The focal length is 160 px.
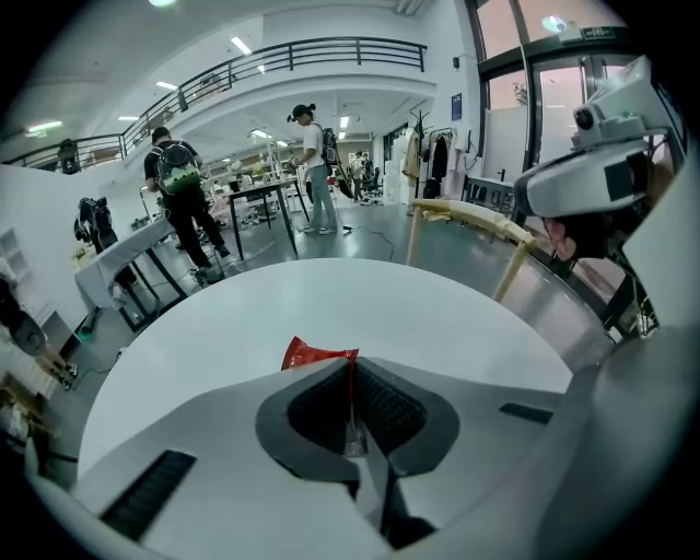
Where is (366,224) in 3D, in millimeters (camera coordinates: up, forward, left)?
(832, 2742, -319)

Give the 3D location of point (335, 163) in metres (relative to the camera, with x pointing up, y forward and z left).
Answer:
(1.366, 1.835, 0.159)

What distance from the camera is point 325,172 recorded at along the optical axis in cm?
189.4

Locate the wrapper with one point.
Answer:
(319,354)

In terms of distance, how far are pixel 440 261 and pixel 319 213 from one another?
1.720m

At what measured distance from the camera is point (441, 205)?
522 millimetres

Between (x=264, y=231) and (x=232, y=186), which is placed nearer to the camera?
(x=232, y=186)

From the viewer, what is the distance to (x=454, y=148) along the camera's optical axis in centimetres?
201.6

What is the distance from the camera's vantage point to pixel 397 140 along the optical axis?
11.557 ft

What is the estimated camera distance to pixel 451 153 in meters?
2.094

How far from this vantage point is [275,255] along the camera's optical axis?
1.935m

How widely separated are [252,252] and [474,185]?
342.8cm

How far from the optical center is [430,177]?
9.533ft

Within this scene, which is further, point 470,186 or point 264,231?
point 264,231

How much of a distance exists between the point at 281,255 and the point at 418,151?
2717mm

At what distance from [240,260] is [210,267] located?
1.418ft

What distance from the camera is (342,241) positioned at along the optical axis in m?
2.181

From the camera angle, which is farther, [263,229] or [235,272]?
[263,229]
